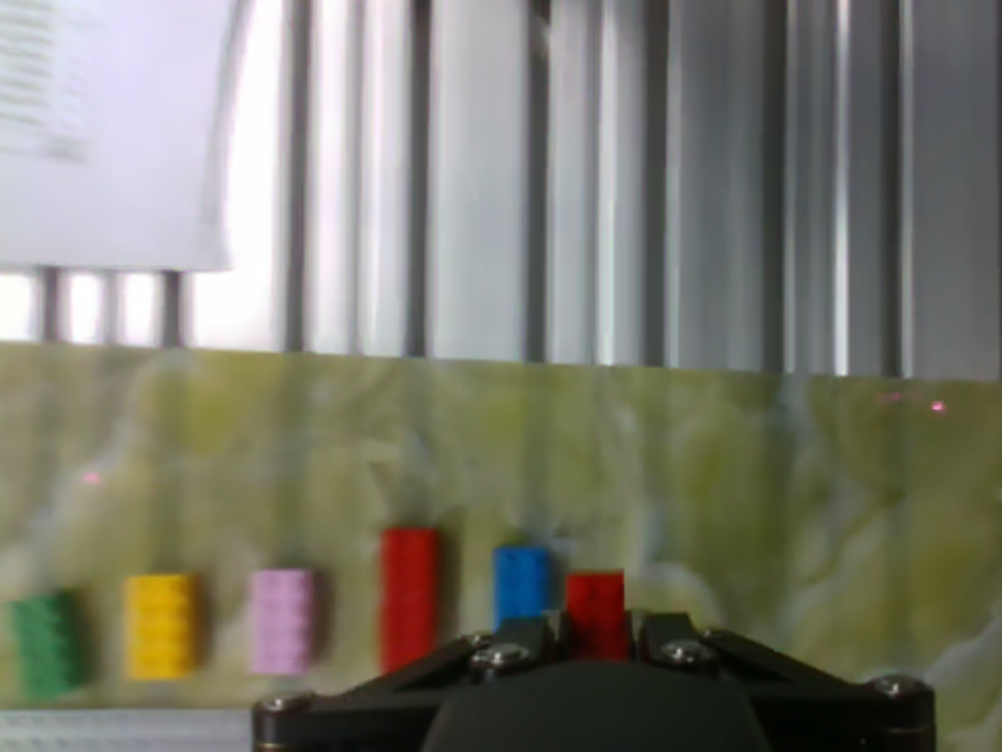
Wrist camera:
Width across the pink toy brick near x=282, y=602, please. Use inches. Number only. 0.7
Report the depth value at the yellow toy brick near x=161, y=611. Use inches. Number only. 11.4
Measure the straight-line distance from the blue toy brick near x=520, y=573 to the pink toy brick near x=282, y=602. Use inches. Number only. 2.9
